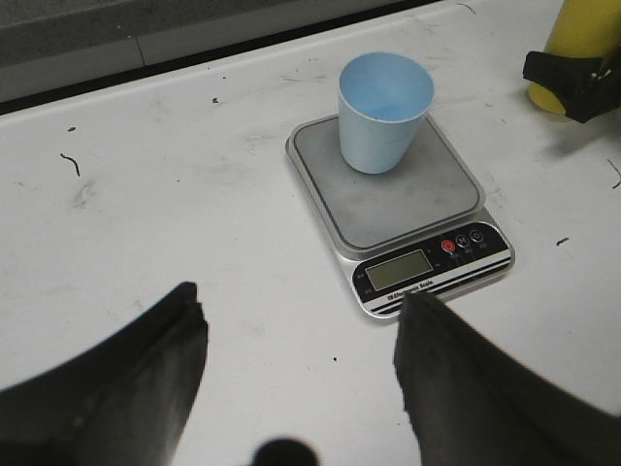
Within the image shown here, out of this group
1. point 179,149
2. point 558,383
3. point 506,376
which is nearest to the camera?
point 506,376

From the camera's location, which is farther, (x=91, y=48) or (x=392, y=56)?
(x=91, y=48)

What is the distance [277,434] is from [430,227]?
0.203 meters

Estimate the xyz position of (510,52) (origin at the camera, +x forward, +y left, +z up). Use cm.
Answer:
(58.1, -24.2, 19.2)

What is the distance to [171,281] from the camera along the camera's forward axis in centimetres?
40.8

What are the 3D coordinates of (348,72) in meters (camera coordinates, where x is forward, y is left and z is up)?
(0.381, -0.030, 0.111)

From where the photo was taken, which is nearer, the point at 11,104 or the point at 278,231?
the point at 278,231

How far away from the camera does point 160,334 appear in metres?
0.091

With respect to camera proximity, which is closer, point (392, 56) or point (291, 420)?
point (291, 420)

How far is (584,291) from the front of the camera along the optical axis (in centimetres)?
41.8

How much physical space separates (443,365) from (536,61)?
46.9 cm

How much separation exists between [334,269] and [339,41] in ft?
0.989

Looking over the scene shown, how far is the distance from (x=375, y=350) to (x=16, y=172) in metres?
0.373

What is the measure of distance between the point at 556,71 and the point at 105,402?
19.60 inches

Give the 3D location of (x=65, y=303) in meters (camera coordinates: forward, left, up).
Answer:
(0.393, 0.201, -0.075)

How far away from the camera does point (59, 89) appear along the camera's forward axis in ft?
1.698

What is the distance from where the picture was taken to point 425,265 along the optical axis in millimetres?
402

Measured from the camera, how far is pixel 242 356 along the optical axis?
1.234ft

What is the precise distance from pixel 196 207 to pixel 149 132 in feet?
0.349

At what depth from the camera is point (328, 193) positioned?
0.417 m

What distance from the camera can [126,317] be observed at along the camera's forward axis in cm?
38.9

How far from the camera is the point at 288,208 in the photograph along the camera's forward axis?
1.478ft

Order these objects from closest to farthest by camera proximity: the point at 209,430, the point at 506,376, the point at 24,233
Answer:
1. the point at 506,376
2. the point at 209,430
3. the point at 24,233
